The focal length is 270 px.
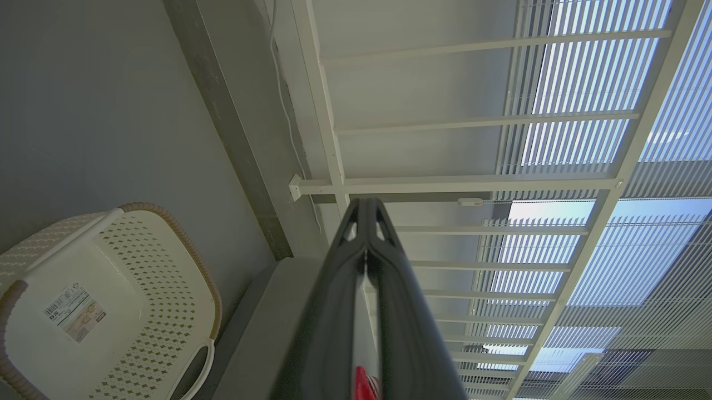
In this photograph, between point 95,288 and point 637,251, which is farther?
point 637,251

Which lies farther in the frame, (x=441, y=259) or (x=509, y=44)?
(x=441, y=259)

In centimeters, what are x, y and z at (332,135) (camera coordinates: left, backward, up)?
(6.8, -79.1, 16.3)

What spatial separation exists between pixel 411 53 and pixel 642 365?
2.233 meters

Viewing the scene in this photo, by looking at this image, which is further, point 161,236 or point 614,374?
point 614,374

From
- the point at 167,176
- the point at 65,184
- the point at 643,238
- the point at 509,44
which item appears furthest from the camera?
the point at 643,238

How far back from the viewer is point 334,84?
0.961 m

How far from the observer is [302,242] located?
1.023m

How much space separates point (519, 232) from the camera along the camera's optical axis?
3.233 ft

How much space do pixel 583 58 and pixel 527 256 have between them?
28.24 inches

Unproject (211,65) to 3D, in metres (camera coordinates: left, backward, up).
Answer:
(0.319, -0.587, 0.277)

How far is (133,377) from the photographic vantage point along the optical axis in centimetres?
40.1

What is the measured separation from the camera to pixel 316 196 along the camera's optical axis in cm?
116.7

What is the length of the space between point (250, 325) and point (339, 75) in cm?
80.4

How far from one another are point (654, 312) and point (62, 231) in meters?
2.102

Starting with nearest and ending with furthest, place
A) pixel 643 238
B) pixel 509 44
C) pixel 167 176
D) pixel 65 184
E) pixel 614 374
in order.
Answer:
pixel 65 184 < pixel 167 176 < pixel 509 44 < pixel 643 238 < pixel 614 374

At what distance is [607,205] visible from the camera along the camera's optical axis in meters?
0.786

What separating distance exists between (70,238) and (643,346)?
233.9 centimetres

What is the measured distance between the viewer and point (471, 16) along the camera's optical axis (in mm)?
780

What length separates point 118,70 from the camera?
0.444 meters

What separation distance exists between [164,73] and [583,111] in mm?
1117

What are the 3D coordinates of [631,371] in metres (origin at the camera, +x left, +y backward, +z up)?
(-1.700, -1.543, -1.119)

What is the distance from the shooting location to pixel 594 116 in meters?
0.772
